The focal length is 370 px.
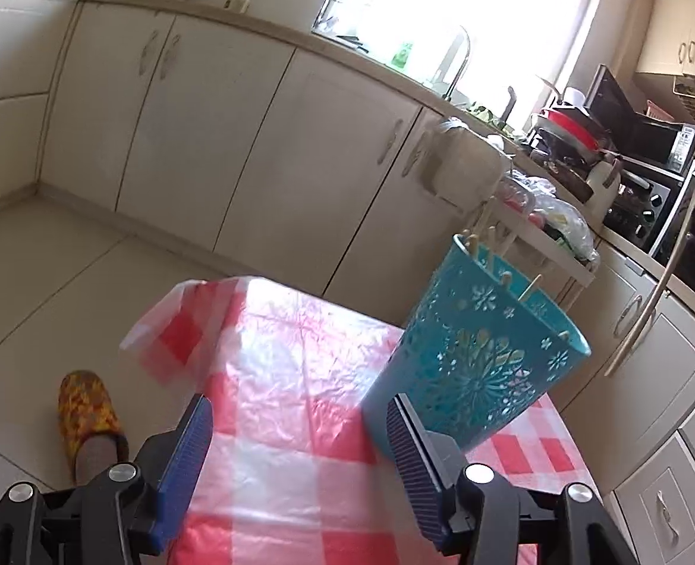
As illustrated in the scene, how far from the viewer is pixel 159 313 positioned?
37.8 cm

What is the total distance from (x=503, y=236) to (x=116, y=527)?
904mm

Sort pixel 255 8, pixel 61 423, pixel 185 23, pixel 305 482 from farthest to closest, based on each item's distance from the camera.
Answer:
pixel 255 8 > pixel 185 23 > pixel 61 423 > pixel 305 482

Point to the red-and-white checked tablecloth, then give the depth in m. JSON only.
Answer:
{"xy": [300, 564], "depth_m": 0.157}

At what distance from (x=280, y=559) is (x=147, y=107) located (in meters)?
1.133

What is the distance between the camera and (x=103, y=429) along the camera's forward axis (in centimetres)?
43.5

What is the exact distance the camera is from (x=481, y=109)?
1.056 meters

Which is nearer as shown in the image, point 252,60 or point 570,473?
point 570,473

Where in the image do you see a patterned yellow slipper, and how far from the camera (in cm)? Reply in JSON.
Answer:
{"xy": [86, 416], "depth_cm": 43.7}

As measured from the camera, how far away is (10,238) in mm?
745

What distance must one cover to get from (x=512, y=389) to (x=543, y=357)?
0.030 metres

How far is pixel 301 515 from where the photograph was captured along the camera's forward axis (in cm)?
18.6

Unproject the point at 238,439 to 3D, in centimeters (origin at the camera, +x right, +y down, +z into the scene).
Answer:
(-6.7, 9.9, 21.0)

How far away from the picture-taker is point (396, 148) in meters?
0.966

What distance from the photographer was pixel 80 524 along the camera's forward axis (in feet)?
0.149

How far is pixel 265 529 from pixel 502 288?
19.3 centimetres

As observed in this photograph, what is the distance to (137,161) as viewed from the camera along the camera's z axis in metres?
0.953

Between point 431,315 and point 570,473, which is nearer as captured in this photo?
point 431,315

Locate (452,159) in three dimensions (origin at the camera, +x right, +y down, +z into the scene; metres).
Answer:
(0.267, -0.307, 0.859)
